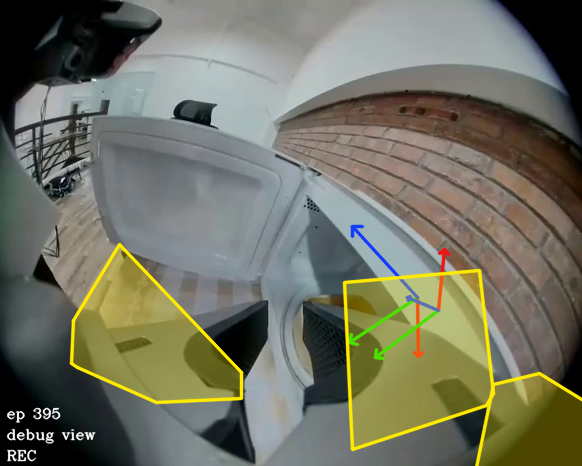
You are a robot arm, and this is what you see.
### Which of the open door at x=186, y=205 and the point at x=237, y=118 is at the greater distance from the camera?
The point at x=237, y=118.

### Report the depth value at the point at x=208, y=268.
About 9.6 inches.

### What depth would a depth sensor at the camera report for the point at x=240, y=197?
About 6.9 inches.

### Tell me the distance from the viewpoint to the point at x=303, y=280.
About 11.1 inches.

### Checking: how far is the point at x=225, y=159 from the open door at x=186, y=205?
About 3.5 inches.

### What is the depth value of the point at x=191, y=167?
About 5.5 inches.

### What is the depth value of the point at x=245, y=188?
About 6.7 inches.

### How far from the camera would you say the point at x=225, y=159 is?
About 5.5 inches.

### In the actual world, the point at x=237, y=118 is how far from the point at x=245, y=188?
About 105.6 inches.

